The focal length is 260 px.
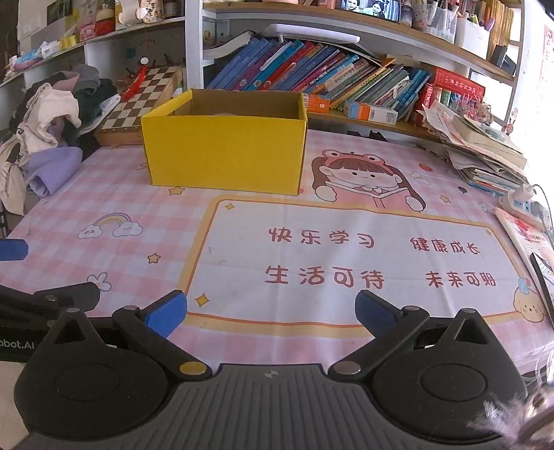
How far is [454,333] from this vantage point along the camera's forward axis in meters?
0.062

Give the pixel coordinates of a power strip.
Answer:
[523, 200]

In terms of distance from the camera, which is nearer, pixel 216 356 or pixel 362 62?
pixel 216 356

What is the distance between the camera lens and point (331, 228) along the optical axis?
13.45 inches

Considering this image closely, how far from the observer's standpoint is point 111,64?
68.4 centimetres

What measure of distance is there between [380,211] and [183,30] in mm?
902

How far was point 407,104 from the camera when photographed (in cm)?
65.0

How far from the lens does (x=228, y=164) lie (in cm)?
36.3

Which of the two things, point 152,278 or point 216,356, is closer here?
point 216,356

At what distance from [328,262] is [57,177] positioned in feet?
1.655

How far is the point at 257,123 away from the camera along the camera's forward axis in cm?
32.2

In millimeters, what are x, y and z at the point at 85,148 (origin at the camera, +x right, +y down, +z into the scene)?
(-451, -185, 479)

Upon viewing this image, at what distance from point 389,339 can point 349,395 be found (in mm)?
29

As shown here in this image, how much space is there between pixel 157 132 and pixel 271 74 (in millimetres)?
444

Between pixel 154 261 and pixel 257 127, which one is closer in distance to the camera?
pixel 154 261

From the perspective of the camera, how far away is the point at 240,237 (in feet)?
1.034

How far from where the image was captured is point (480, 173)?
0.474 meters

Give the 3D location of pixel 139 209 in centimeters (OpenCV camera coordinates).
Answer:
(-20.1, -2.4, 34.6)
